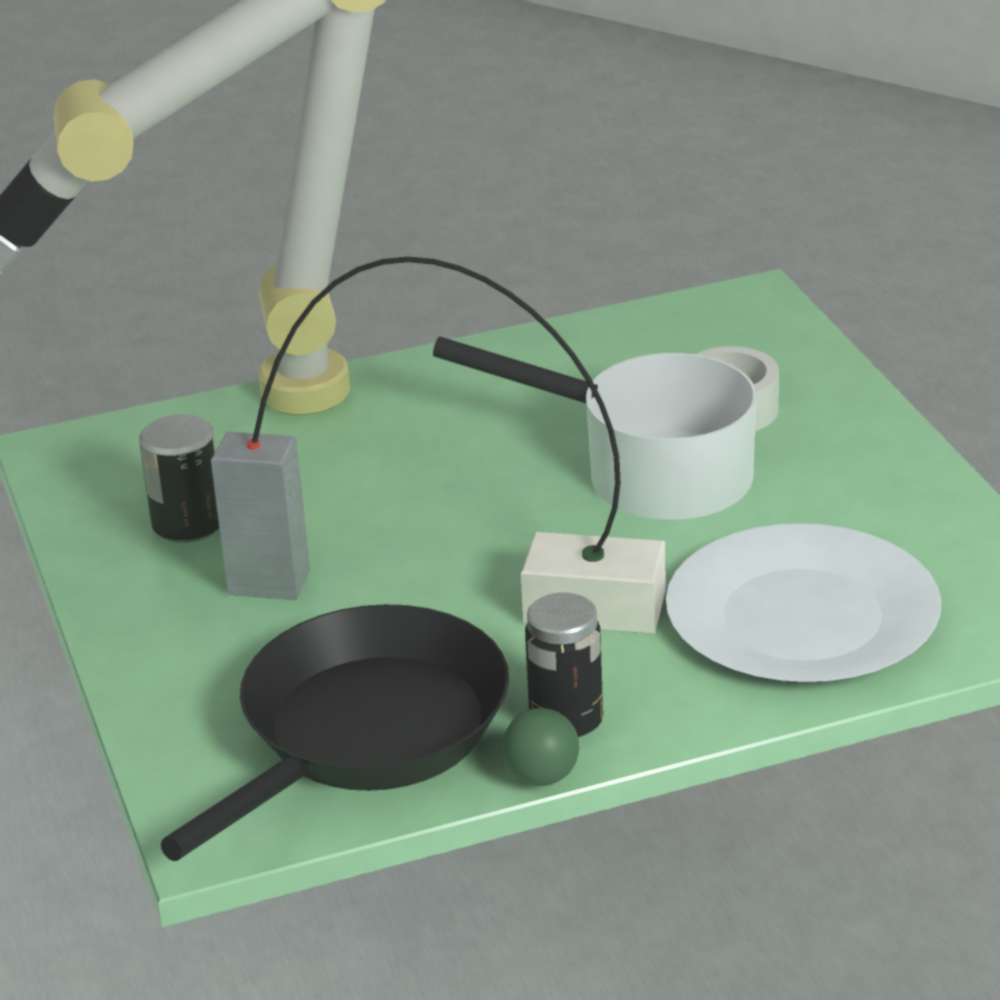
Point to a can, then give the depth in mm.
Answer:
[180,477], 2555 mm

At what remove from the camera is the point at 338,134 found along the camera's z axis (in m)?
2.65

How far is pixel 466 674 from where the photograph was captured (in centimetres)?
237.9

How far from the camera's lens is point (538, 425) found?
108.54 inches

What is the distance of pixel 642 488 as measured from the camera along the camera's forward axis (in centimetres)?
258.1

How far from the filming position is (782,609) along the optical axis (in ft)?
8.04

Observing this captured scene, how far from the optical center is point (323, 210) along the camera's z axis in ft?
8.83

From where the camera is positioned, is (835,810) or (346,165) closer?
(346,165)

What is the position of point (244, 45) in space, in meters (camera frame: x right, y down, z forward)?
(-0.250, -0.445, 2.557)

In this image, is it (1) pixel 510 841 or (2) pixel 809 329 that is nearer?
(2) pixel 809 329

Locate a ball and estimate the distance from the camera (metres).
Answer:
[540, 747], 2.214 metres

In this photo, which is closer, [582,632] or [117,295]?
[582,632]

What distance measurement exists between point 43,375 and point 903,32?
195.8 cm

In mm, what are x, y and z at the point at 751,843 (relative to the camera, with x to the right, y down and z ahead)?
(333, 454, 3450)

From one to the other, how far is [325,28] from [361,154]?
2.70 meters

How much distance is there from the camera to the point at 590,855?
344.6 centimetres

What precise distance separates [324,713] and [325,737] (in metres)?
0.04

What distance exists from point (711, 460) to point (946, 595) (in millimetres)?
269

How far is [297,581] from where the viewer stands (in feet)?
8.21
